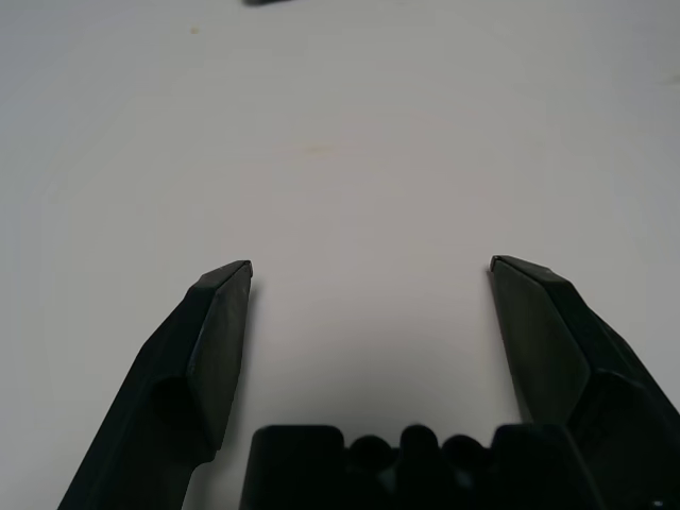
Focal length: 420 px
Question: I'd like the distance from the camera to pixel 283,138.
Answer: 18.9 cm.

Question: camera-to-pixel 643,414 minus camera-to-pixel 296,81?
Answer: -13.9 cm.

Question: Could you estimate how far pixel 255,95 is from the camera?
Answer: 21.0 cm.

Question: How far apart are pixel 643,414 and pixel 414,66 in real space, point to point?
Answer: 18.4 cm.

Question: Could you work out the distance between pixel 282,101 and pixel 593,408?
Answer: 18.0 cm.

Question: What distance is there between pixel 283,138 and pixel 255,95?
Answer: 3.9 cm.

